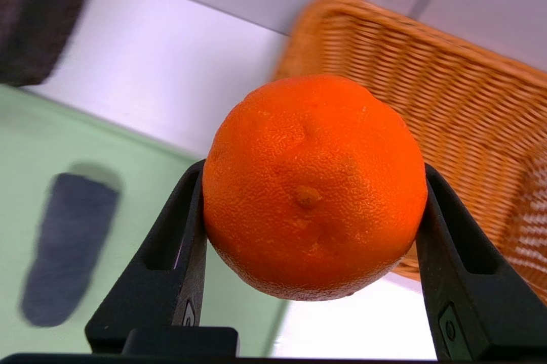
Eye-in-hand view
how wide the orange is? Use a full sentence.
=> From the image, the width of the orange is estimated at 0.064 m.
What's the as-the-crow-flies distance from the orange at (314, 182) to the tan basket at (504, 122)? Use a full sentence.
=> The vector from the orange at (314, 182) to the tan basket at (504, 122) has a length of 0.308 m.
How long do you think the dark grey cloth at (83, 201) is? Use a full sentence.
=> The overall length of the dark grey cloth at (83, 201) works out to 0.122 m.
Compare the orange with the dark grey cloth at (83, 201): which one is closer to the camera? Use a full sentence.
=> Comparing the orange with the dark grey cloth at (83, 201), the nearer to the camera is the orange.
